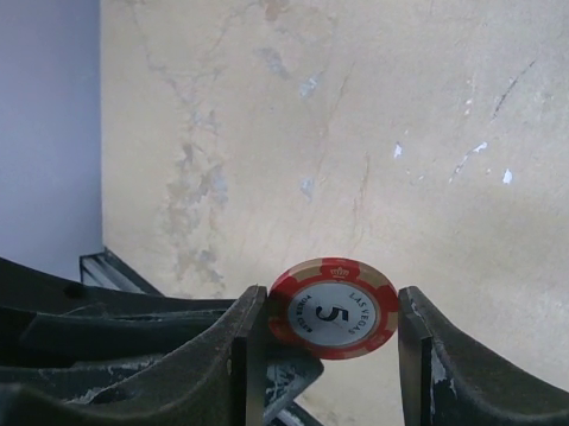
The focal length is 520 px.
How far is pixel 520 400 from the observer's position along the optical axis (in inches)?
2.55

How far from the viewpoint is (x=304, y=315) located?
0.486ft

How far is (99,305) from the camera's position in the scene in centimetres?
17.2

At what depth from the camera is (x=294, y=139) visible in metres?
0.375

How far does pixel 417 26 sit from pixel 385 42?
23 millimetres

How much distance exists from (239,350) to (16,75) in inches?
22.69

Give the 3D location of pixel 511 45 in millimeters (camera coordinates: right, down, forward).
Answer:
(112, -83, 248)

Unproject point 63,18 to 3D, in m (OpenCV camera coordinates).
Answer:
(-0.233, -0.207, 0.589)

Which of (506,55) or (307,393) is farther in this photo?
(307,393)

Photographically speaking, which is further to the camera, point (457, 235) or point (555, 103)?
point (457, 235)

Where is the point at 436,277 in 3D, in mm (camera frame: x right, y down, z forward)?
(91, 38, 298)

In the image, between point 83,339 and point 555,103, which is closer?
point 83,339

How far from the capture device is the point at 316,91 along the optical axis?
1.157 ft

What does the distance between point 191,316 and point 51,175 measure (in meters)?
0.530

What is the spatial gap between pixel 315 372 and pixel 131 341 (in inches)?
2.35

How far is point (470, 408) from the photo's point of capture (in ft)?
0.197

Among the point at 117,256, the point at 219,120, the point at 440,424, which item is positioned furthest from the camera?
the point at 117,256

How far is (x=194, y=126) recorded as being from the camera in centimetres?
47.1

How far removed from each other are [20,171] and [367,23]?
457 millimetres

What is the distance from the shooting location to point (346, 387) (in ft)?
1.215

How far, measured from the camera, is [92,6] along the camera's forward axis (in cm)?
60.1

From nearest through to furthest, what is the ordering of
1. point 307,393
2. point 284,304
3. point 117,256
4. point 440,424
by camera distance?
point 440,424 → point 284,304 → point 307,393 → point 117,256

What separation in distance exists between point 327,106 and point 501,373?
284 millimetres
